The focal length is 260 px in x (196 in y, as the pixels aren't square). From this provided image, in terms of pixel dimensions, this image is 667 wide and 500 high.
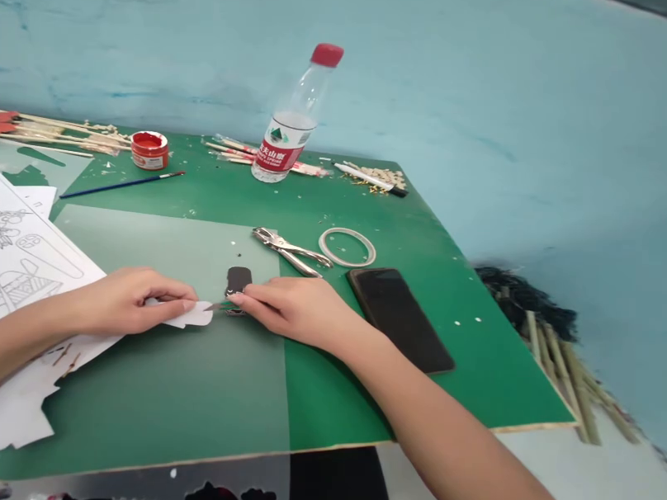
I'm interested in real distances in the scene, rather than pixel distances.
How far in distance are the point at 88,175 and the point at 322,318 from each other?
0.404m

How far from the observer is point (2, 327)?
11.9 cm

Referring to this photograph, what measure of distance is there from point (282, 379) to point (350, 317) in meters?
0.106

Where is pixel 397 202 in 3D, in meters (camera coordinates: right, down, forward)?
(0.111, -0.121, 0.572)

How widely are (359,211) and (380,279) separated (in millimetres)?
176

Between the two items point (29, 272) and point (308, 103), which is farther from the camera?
point (308, 103)

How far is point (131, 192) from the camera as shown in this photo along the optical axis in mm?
296

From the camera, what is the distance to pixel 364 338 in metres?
0.281

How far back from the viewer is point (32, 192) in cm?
21.9

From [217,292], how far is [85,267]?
0.520ft

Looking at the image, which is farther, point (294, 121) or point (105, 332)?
point (294, 121)

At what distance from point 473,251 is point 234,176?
55.64 inches

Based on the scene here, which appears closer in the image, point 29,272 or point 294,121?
point 29,272

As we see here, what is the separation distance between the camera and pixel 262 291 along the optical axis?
256 mm

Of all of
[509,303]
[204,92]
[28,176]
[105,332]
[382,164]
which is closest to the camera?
[105,332]

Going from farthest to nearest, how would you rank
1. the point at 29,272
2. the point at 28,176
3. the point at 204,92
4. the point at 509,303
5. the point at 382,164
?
the point at 509,303 > the point at 382,164 > the point at 204,92 > the point at 28,176 > the point at 29,272

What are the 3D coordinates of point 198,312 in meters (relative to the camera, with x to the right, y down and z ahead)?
(-0.129, 0.084, 0.232)

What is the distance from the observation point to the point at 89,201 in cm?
25.7

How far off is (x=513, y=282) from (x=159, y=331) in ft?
6.212

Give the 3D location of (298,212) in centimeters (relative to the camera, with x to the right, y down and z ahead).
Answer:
(-5.6, -8.1, 42.9)

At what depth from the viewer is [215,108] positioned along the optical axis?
0.434m

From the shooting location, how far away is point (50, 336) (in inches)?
5.31

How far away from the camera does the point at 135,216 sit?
0.280 metres
